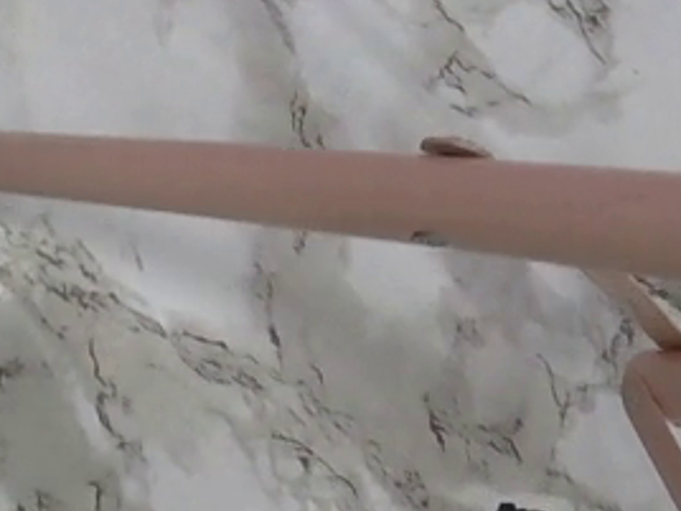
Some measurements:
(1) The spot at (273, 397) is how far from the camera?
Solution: 274 mm.
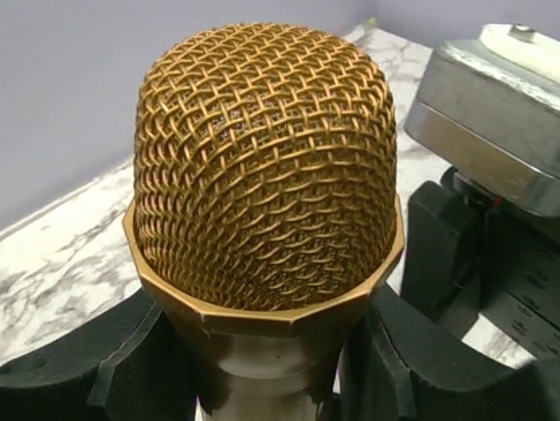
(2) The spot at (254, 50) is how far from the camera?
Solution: 83 mm.
